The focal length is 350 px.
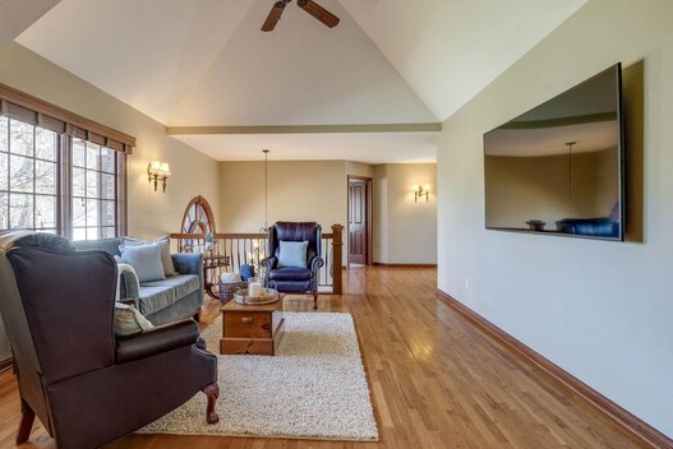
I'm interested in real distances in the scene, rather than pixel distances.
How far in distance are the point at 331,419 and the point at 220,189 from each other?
263 inches

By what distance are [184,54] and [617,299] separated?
187 inches

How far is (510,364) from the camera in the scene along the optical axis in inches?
119

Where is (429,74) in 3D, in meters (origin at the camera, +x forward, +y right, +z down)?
(4.35, 1.11, -1.83)

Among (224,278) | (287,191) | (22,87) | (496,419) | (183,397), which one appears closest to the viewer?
(183,397)

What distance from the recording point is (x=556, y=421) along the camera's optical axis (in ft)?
7.26

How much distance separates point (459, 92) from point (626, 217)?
2587mm

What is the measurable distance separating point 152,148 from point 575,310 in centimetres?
506

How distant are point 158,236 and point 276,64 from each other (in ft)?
9.70

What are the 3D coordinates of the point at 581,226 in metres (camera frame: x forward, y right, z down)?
(2.41, 1.56, 0.01)

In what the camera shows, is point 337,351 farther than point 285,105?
No

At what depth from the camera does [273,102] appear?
508cm

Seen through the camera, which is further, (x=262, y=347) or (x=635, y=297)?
(x=262, y=347)

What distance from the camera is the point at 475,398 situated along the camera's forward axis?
7.99 feet

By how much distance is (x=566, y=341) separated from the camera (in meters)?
2.69

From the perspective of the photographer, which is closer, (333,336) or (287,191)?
(333,336)

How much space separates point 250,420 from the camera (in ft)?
6.73

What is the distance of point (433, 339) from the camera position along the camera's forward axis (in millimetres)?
3515

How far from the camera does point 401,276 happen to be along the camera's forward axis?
702cm

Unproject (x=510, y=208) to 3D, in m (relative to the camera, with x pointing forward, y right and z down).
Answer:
(3.28, 1.53, -0.15)

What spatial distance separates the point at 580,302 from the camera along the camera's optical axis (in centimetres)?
255

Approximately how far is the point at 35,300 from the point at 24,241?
239 millimetres

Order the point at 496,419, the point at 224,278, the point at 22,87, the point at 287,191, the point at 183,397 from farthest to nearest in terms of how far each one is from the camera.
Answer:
the point at 287,191, the point at 224,278, the point at 22,87, the point at 496,419, the point at 183,397
